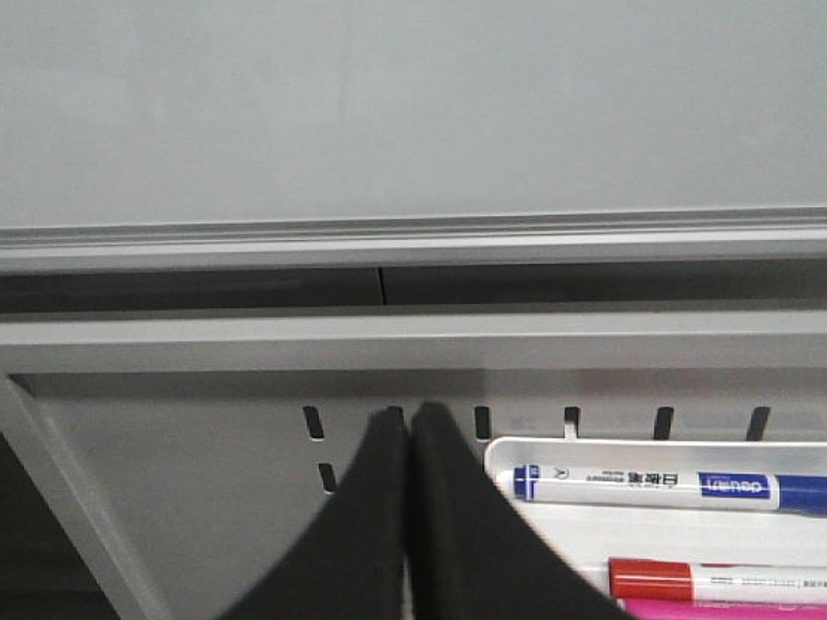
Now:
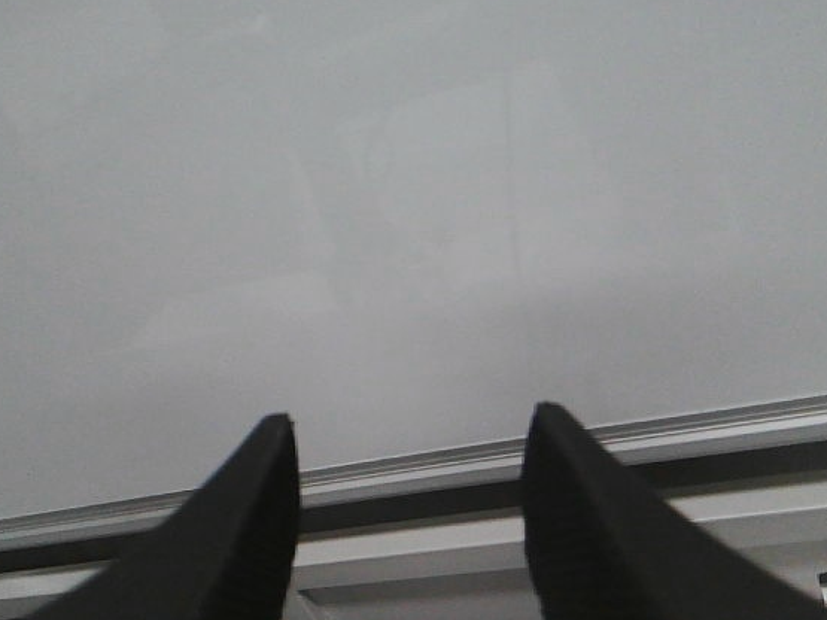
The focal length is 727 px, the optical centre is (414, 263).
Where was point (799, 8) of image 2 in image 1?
out of view
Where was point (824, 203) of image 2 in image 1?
out of view
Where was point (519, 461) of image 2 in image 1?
[301, 248]
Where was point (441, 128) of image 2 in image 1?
out of view
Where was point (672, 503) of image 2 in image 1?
[453, 318]
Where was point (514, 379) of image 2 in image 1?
[312, 148]
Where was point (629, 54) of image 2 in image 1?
out of view
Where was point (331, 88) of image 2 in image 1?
out of view
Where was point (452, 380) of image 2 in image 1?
[238, 136]
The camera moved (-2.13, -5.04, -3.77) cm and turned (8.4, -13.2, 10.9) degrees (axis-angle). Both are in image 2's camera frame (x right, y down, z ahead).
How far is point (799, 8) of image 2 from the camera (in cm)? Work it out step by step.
Match in image 1: out of view, so can't triangulate
Depth ≈ 22.9 cm
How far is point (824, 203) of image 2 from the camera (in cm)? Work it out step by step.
Match in image 1: out of view, so can't triangulate
Depth ≈ 25.7 cm
